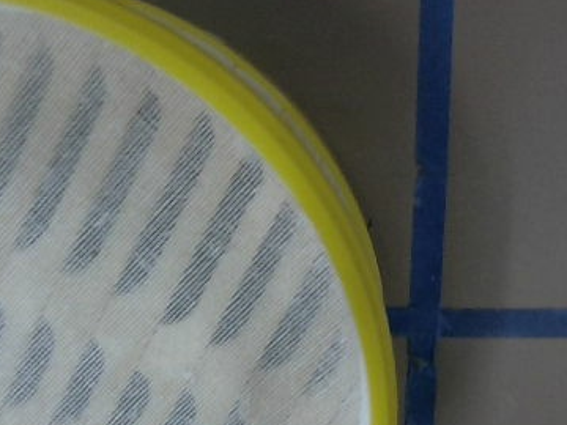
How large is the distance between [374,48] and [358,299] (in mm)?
84

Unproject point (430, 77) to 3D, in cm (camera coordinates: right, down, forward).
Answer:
(4.4, -4.0, 21.8)

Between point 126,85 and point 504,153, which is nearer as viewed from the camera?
point 126,85

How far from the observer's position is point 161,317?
0.700ft

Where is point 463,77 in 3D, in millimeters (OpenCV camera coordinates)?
(53, -40, 218)

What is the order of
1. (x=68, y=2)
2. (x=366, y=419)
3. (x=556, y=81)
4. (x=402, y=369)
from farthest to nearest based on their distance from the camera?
(x=402, y=369) > (x=556, y=81) > (x=366, y=419) > (x=68, y=2)

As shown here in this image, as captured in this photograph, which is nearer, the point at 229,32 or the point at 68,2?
the point at 68,2

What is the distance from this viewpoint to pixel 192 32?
0.21 m

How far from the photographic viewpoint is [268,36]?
21.9cm

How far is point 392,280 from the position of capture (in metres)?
0.23

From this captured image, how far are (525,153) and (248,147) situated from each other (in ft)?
0.28

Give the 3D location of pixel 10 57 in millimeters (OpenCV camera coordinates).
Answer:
(-73, -41, 199)

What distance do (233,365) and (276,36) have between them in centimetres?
9.8

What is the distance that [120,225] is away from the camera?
0.21 m

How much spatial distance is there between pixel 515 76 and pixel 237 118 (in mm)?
97

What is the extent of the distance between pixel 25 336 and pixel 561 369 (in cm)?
16.9

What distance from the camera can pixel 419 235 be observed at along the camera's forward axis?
0.23m

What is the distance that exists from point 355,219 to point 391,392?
0.144 feet

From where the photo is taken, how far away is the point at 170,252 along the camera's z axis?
0.685 feet

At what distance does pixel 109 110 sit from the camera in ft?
0.66

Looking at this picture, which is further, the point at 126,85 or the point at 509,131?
the point at 509,131

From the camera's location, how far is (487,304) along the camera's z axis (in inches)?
9.15

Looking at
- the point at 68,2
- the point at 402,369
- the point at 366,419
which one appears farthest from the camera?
the point at 402,369
